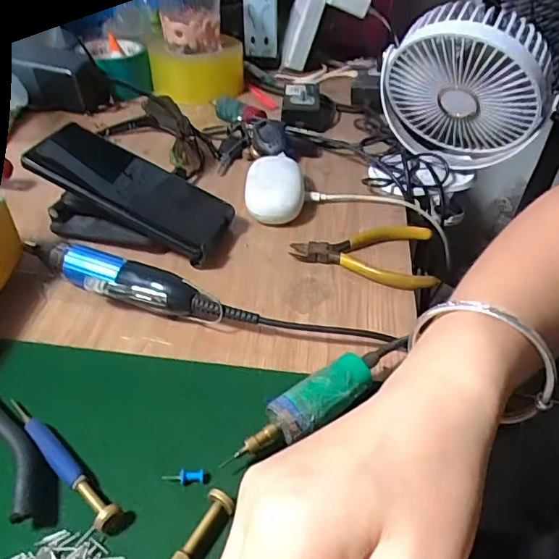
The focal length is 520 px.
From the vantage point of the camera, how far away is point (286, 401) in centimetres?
30.1

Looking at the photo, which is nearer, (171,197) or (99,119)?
(171,197)

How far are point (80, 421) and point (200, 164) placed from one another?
1.076 feet

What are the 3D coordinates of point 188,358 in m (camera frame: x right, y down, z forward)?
(-0.065, 0.056, 0.369)

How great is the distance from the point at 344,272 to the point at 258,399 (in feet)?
0.486

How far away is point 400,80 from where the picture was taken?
51.2 centimetres

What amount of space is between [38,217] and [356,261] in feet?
0.978

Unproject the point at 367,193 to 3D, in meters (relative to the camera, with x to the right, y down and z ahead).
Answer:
(0.088, -0.086, 0.520)

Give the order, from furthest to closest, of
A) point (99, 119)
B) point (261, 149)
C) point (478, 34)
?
1. point (99, 119)
2. point (261, 149)
3. point (478, 34)

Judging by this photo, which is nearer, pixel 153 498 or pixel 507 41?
pixel 153 498

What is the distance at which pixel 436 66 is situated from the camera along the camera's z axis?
0.468m

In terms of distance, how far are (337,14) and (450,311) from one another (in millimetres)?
691

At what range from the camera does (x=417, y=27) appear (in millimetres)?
476

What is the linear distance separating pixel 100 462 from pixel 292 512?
7.63 inches

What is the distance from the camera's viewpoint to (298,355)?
1.209 ft

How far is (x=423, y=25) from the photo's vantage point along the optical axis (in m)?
0.477

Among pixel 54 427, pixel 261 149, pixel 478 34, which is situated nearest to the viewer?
pixel 54 427

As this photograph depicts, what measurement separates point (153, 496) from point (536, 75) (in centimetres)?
44.5

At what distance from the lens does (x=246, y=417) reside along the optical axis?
1.057ft

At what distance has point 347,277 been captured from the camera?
1.416 ft

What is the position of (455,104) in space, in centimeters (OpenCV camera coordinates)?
(16.9, -16.8, 49.7)

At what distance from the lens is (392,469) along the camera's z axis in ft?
0.489

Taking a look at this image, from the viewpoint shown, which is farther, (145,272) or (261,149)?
(261,149)
